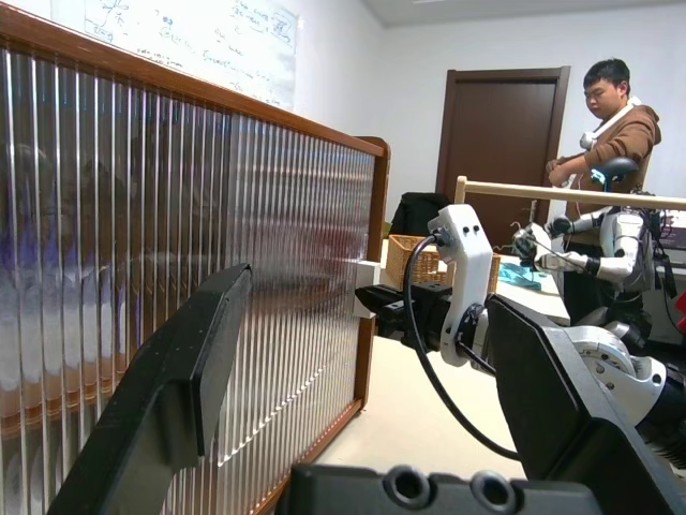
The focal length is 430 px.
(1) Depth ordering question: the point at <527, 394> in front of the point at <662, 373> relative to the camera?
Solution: Yes
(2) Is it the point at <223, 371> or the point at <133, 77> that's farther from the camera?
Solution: point at <133, 77>
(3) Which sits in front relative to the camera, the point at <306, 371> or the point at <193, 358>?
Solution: point at <193, 358>
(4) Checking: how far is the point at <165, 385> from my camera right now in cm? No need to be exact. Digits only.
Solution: 7
